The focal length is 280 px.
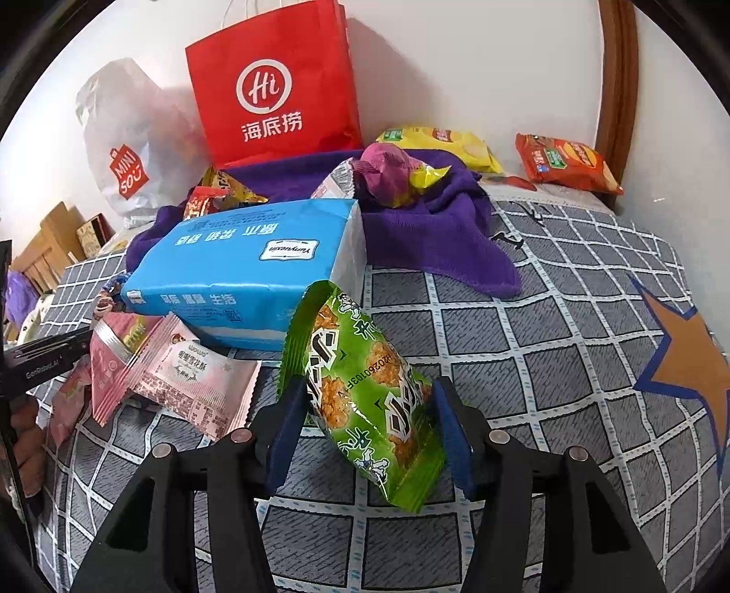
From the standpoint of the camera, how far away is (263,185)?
35.0cm

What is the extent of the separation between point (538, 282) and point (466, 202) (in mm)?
81

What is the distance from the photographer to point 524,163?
0.34 metres

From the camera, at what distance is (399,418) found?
0.310 feet

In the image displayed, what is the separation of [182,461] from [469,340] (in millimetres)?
147

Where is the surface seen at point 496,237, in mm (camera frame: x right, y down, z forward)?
(107, -63, 218)

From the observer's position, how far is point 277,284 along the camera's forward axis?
0.12m

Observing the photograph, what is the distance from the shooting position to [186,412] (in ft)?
0.38

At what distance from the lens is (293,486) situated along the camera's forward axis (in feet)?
0.34

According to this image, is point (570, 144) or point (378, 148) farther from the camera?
point (570, 144)

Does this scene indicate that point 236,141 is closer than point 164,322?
No

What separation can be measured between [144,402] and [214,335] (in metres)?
0.07

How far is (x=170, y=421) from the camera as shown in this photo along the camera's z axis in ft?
0.41

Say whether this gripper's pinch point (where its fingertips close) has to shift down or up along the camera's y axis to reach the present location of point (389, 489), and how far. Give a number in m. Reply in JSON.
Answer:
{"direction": "down", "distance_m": 0.026}

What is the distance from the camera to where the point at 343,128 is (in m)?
0.31

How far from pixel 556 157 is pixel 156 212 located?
665 mm

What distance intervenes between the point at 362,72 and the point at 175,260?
15.98 inches

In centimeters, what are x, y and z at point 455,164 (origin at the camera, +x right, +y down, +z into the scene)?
(10.0, -17.3, 28.9)

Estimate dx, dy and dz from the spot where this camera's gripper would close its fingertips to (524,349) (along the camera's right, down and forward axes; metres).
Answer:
(0.086, -0.015, 0.011)

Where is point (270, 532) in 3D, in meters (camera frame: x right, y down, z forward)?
(-0.041, 0.091, 0.084)

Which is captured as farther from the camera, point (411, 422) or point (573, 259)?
point (573, 259)

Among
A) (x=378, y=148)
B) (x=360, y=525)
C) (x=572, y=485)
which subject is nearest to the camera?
(x=572, y=485)

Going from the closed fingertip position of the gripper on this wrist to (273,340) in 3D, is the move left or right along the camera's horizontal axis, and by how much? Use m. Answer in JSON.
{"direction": "left", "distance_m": 0.054}

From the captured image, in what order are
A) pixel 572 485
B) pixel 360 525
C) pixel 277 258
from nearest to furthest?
pixel 572 485 < pixel 360 525 < pixel 277 258

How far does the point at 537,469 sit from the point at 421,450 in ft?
0.15

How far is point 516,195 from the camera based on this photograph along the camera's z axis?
0.29m

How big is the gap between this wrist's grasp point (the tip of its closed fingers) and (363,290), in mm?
77
